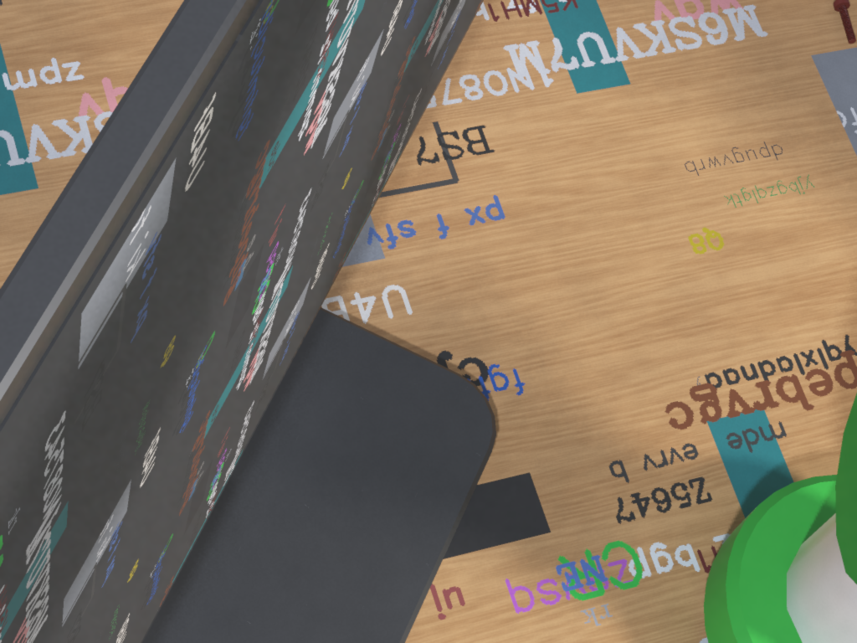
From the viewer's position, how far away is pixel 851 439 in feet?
2.136

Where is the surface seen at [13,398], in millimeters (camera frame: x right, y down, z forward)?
(-56, 10, 257)

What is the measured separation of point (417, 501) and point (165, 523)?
0.245 m

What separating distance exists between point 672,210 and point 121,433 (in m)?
0.512

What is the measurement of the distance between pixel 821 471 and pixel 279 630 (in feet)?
0.796

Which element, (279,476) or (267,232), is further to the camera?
(279,476)

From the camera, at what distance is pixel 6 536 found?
0.295m

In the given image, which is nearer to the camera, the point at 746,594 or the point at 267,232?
the point at 267,232

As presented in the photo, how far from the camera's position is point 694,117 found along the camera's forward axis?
86.4cm

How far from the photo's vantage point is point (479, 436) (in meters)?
0.763

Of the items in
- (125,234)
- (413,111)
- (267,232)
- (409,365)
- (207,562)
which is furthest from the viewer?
(409,365)

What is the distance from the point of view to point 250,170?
1.194 feet

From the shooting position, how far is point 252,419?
617 mm

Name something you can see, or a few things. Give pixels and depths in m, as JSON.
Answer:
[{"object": "bolt", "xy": [845, 18], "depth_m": 0.899}]

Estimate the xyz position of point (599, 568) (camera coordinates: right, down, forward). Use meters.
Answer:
(0.068, 0.099, 0.758)

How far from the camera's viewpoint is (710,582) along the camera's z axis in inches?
29.70

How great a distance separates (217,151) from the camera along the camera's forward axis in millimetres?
318

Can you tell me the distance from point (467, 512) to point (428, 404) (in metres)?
0.046
